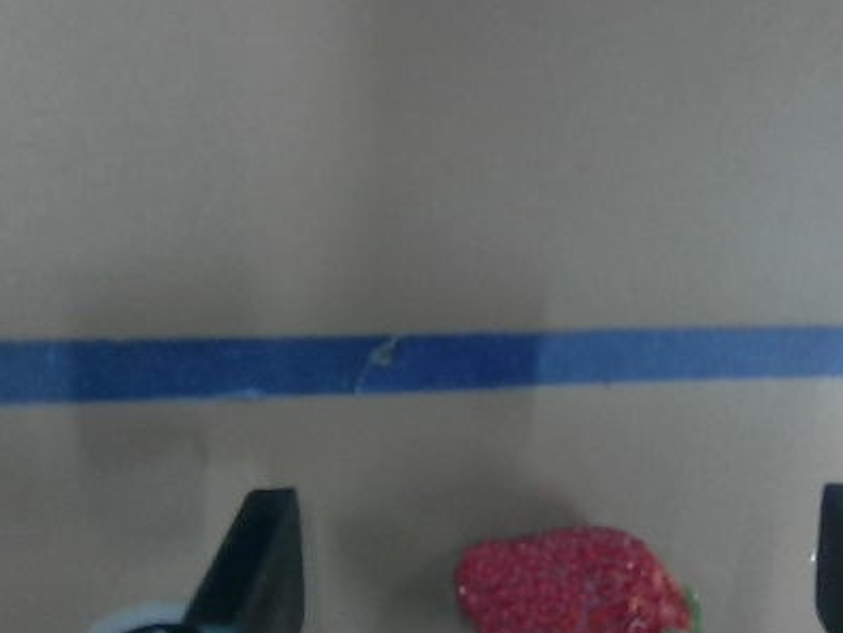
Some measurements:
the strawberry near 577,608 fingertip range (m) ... 0.013
